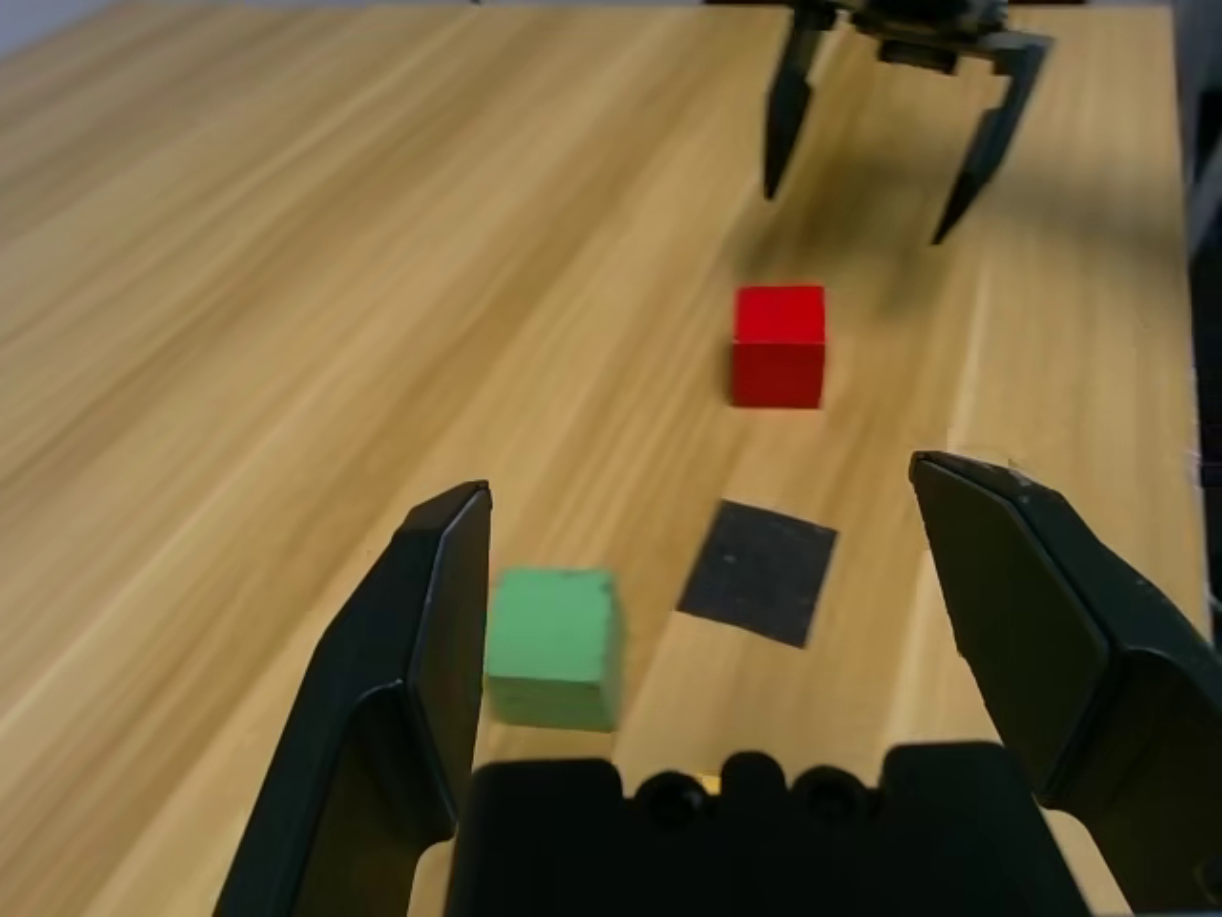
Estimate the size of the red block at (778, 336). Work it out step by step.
Real size ≈ 5.4 cm
Endpoints: (778, 287), (778, 407)
Apparent size = 407 - 287 = 120 px
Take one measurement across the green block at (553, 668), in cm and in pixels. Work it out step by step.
Real size ≈ 5.3 cm
Endpoints: (551, 727), (557, 570)
Apparent size = √((557 - 551)² + (727 - 570)²) = 157 px
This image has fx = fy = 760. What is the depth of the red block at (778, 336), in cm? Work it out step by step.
Depth = focal length · real size / apparent size = 760 · 5.4 / 120 = 34.2 cm
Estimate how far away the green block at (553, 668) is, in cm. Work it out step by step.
Depth = focal length · real size / apparent size = 760 · 5.3 / 157 = 25.7 cm
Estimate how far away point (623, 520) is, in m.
0.314
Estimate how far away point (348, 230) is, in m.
0.480
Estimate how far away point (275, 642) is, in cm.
29.4
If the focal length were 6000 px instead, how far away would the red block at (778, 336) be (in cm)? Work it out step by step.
Depth = focal length · real size / apparent size = 6000 · 5.4 / 120 = 270.0 cm
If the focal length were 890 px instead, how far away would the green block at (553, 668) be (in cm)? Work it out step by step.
Depth = focal length · real size / apparent size = 890 · 5.3 / 157 = 30.0 cm
